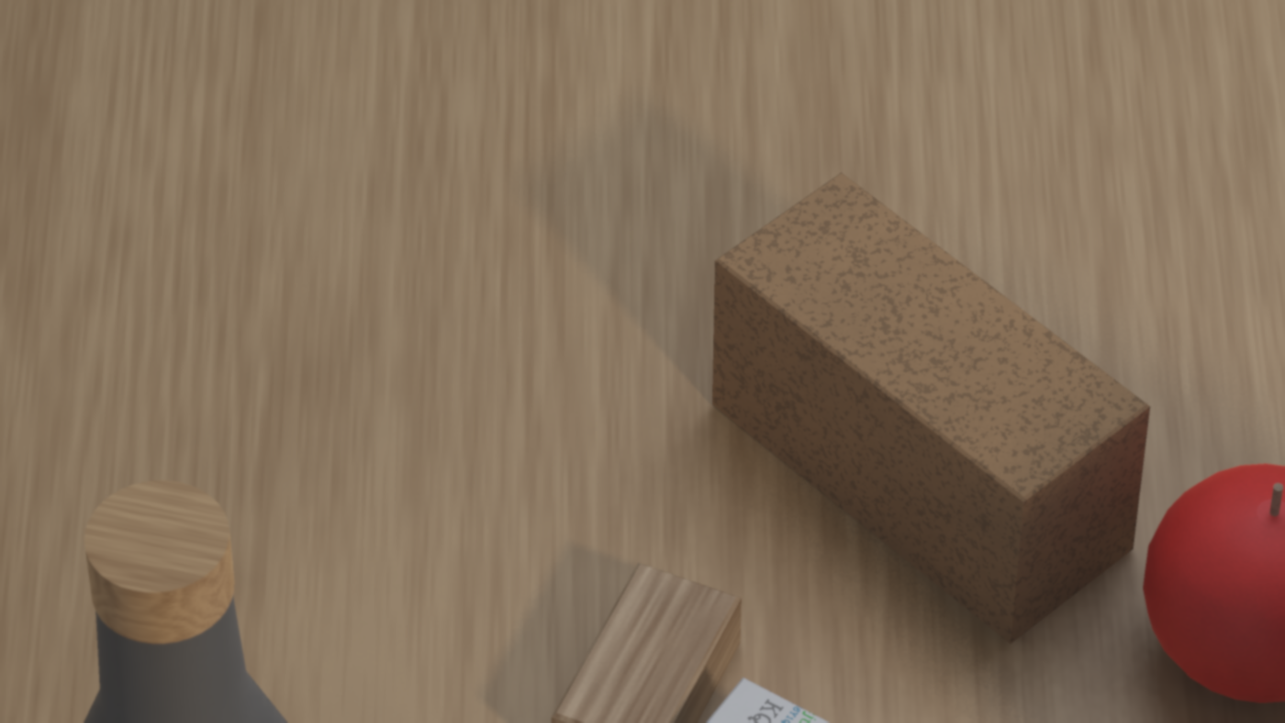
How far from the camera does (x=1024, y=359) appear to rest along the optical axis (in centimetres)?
129.3

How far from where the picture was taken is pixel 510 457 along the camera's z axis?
1.35 metres

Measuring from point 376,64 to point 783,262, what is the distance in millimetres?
184

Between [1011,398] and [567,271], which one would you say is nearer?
[1011,398]

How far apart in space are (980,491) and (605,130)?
207mm

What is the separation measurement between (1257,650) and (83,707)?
0.991 feet

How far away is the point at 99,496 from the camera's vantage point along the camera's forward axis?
1.34 m

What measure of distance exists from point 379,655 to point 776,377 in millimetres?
129

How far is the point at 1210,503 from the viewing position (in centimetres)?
127.0

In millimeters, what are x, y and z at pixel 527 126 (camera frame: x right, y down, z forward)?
(-33, -67, 1431)

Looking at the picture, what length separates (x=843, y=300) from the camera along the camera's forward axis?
130.6 centimetres

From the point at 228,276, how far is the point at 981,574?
0.781ft

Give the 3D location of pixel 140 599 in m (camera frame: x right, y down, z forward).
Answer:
(-0.103, 0.049, 1.025)

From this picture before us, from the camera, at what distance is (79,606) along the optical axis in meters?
1.31

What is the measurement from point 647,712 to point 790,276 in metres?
0.13

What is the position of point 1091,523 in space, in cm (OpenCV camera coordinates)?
(11.7, 4.2, 129.9)

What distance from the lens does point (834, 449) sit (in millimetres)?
1322

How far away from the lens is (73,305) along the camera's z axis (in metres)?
1.39

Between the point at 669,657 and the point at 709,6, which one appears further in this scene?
the point at 709,6

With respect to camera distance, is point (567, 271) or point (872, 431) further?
point (567, 271)

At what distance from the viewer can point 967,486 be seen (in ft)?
4.20
